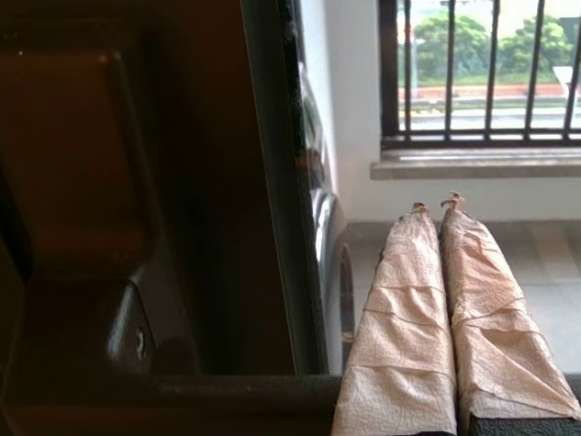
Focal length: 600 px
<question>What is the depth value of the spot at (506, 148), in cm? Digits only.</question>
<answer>213.9</answer>
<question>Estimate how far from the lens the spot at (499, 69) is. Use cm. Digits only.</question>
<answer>209.3</answer>
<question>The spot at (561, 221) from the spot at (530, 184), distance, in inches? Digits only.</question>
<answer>8.0</answer>
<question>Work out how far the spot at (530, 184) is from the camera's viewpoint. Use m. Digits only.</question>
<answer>2.035</answer>
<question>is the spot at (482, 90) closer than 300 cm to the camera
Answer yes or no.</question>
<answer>yes</answer>
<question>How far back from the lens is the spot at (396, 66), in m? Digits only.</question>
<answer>2.144</answer>
